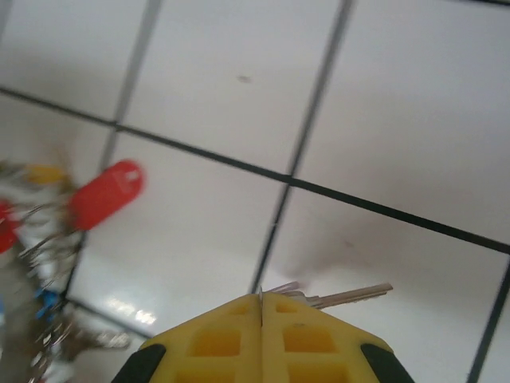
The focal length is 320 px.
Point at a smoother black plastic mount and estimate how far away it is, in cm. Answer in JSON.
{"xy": [142, 363], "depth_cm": 5.8}
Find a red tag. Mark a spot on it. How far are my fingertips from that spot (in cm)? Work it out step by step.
Where the fingertips would meet: pixel (261, 311), depth ~ 9.3 cm
Red tag: pixel (117, 187), depth ~ 16.8 cm
Forward = object depth - fingertip depth = 16.8 - 9.3 = 7.5 cm
Right of the fingertips ~ -7.6 cm
Down from the fingertips ~ -3.9 cm
Total distance = sqrt(forward**2 + right**2 + down**2) = sqrt(7.5**2 + (-7.6)**2 + (-3.9)**2) = 11.4 cm
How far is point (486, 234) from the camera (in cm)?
13.3
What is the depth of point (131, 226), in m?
0.17
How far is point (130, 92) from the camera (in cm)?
17.1
